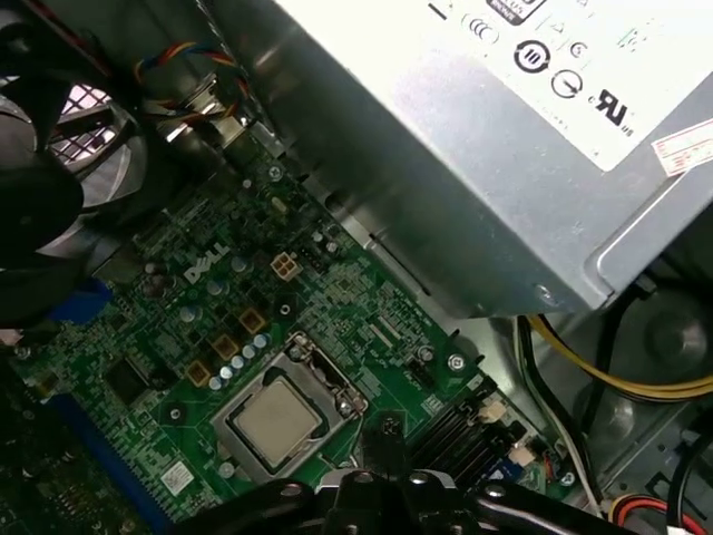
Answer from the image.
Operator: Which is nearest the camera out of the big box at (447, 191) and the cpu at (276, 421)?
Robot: the big box
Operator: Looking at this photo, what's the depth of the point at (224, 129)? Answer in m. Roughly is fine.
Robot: 0.21 metres
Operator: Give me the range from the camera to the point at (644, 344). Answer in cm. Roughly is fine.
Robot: 22 centimetres
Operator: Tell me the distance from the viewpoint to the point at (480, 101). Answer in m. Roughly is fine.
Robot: 0.08 metres
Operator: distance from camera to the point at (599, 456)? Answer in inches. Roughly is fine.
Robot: 9 inches
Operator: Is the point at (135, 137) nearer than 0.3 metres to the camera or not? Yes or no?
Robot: yes
